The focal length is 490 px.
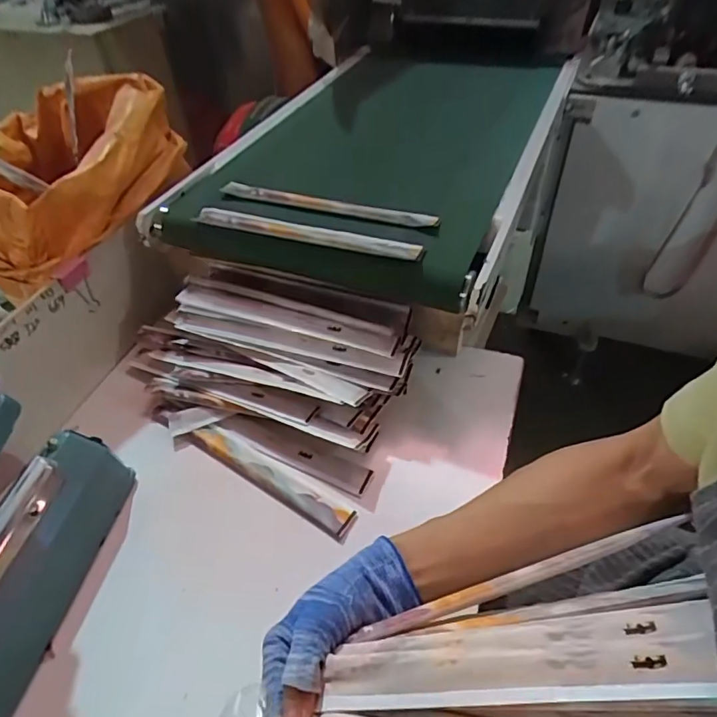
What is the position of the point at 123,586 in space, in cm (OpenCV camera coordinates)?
(-22.2, 21.5, 46.2)

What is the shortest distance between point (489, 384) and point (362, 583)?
32.0cm

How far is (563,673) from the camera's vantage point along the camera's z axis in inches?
10.07

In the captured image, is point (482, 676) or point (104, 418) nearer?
point (482, 676)

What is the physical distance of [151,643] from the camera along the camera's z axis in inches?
17.33

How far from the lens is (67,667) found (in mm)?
414

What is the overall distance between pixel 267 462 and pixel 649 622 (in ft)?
1.196

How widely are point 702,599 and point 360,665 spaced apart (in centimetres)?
19.6

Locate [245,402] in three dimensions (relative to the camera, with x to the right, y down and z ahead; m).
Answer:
(-0.129, 0.050, 0.558)

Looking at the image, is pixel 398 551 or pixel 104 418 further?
pixel 104 418

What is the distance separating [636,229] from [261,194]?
2.489 ft

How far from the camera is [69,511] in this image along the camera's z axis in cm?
44.0

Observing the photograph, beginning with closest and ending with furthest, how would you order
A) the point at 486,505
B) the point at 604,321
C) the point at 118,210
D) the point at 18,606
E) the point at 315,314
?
the point at 486,505, the point at 18,606, the point at 315,314, the point at 118,210, the point at 604,321

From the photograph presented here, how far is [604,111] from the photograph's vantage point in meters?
0.818

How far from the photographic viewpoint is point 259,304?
575 mm

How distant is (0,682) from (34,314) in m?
0.348

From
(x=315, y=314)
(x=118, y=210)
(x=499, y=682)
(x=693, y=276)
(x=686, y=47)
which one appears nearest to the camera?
(x=499, y=682)

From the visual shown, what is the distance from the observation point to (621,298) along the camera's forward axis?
109.4 cm

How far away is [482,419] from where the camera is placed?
1.822ft

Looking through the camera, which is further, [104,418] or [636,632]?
[104,418]

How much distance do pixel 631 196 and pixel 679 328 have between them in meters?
0.335

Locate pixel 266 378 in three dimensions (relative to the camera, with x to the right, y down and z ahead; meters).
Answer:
(-0.103, 0.023, 0.548)

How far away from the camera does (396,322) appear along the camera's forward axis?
58.2 centimetres
